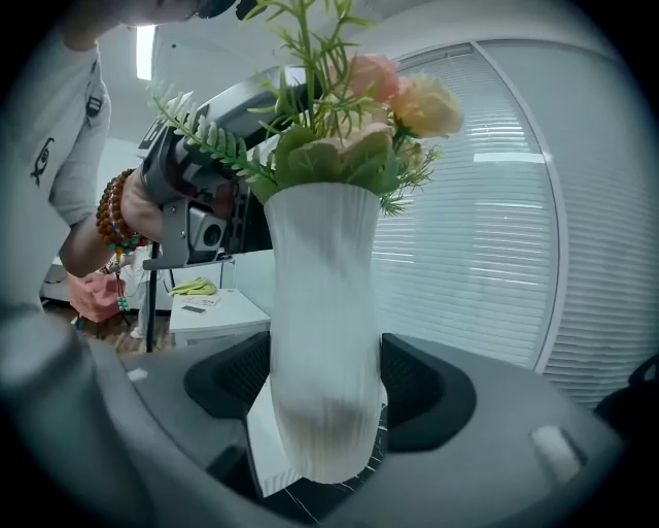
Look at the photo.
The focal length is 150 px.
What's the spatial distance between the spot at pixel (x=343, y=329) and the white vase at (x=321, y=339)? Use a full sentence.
The white vase at (x=321, y=339) lies at a distance from the spot at pixel (x=343, y=329) of about 11 millimetres.
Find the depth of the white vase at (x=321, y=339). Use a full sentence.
The white vase at (x=321, y=339) lies at roughly 68 millimetres from the camera.
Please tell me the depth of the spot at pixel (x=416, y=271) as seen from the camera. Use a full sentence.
Measured from the camera, the spot at pixel (x=416, y=271) is 518 millimetres away.
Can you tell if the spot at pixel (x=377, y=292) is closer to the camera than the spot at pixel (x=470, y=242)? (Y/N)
N
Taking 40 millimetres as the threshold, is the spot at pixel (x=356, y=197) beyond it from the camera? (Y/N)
Y
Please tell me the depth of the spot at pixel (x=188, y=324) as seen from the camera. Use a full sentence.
The scene depth at the spot at pixel (x=188, y=324) is 714 millimetres.
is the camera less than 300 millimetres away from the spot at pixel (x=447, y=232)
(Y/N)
N
